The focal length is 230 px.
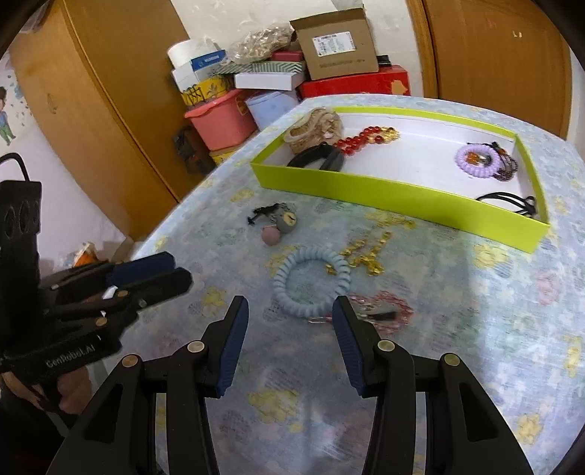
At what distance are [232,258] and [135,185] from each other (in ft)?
2.761

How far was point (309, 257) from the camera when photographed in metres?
0.165

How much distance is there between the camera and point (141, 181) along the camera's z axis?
0.724 m

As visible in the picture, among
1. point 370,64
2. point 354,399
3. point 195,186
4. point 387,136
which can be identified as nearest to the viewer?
point 354,399

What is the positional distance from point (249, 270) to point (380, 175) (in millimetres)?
148

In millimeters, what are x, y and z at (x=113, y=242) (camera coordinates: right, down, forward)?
(-1196, 23, 1200)

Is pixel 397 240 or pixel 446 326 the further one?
pixel 397 240

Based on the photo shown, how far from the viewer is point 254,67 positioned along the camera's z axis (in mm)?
623

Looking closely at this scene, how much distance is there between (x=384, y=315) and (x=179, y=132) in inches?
36.31

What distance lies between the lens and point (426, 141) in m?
0.219

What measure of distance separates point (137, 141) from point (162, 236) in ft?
1.984

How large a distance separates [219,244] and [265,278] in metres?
0.070

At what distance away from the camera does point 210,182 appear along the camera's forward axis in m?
0.306

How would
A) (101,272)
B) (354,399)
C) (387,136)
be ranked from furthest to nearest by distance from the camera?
(387,136)
(101,272)
(354,399)

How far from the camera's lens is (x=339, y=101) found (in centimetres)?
38.7

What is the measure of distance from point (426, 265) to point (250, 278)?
12.9cm

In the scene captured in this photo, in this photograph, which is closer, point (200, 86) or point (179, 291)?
point (179, 291)

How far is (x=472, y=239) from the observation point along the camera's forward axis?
13.1 cm

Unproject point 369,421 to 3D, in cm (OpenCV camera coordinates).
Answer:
(4.1, 9.5, 8.6)

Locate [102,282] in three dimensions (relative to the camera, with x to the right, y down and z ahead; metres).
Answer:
(-0.149, 0.034, 0.132)

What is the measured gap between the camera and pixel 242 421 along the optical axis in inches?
4.04

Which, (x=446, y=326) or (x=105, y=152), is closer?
(x=446, y=326)

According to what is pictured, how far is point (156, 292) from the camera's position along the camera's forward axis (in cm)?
11.8
